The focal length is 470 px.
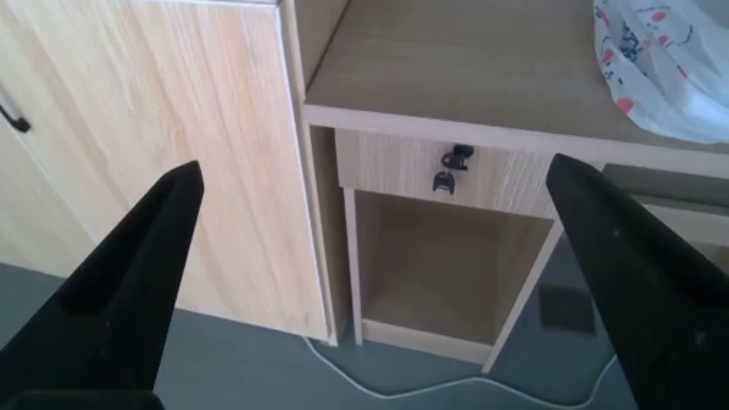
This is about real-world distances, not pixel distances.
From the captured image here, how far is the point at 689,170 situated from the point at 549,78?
6.19 inches

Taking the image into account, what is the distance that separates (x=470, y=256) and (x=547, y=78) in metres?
0.557

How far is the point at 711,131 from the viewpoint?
41.0cm

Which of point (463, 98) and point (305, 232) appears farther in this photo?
point (305, 232)

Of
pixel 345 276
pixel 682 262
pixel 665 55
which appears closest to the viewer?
pixel 682 262

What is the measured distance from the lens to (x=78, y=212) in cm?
76.0

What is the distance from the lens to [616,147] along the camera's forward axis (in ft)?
1.522

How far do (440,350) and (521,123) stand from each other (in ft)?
2.072

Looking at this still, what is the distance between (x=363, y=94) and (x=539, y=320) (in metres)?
0.775

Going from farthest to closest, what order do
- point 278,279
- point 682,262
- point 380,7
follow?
1. point 278,279
2. point 380,7
3. point 682,262

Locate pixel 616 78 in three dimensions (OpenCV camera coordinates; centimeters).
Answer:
(24.7, -12.4, 47.8)

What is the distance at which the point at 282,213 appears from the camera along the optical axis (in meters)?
0.646

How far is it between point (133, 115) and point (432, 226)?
68.2 centimetres

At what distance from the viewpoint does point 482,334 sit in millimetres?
928

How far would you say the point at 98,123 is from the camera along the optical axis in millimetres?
572

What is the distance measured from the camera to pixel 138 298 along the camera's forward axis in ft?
0.295

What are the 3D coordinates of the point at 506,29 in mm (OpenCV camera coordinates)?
(170, -209, 573)

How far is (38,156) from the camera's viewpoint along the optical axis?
25.80 inches

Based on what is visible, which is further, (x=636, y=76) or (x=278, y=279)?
(x=278, y=279)

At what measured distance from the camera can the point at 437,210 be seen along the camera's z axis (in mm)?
1083

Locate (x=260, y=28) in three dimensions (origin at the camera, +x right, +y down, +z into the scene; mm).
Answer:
(-95, -164, 429)

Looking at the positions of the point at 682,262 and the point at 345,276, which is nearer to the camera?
the point at 682,262

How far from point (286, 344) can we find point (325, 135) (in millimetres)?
582
